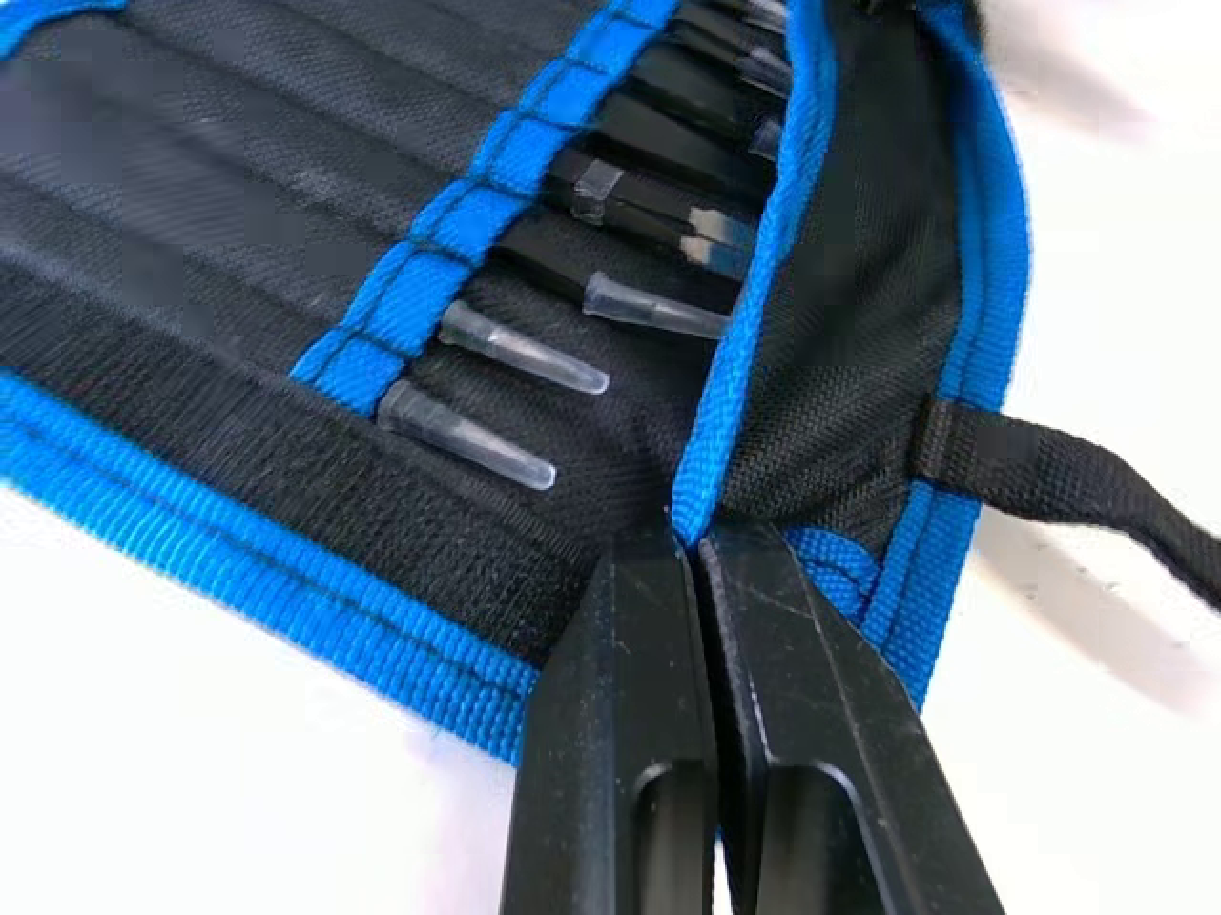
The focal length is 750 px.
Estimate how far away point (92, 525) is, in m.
0.085
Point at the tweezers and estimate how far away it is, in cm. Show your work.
Location: (571, 363)
Edges: (442, 317), (598, 394)
Apparent size = sqrt((598 - 442)**2 + (394 - 317)**2) = 174 px
True size ~ 2.4 cm
Distance from the camera = focal length * true size / apparent size = 750 * 2.4 / 174 = 10.3 cm
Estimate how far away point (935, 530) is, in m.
0.106
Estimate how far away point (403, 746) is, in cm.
9.4
